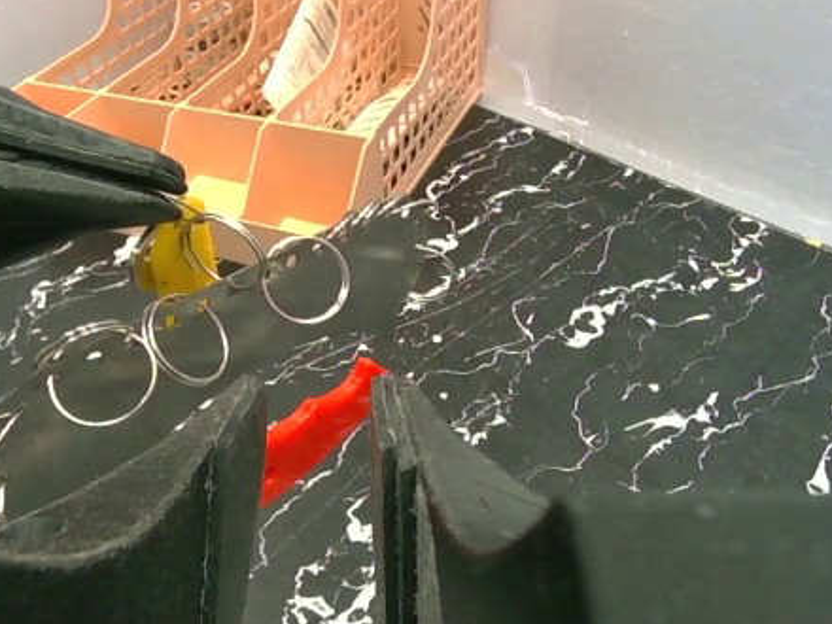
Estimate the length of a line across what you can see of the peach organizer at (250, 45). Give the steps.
Actual span ≈ 36.5 cm
Edges: (84, 45), (483, 45)
Span in the image = 483 − 84 = 399 px
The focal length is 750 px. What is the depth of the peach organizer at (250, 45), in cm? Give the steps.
Distance = focal length × actual span ÷ span in the image = 750 × 36.5 ÷ 399 = 68.6 cm
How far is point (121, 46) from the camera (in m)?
0.705
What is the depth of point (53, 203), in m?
0.158
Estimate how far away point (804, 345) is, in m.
0.461
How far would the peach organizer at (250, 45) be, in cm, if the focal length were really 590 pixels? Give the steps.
Distance = focal length × actual span ÷ span in the image = 590 × 36.5 ÷ 399 = 54.0 cm
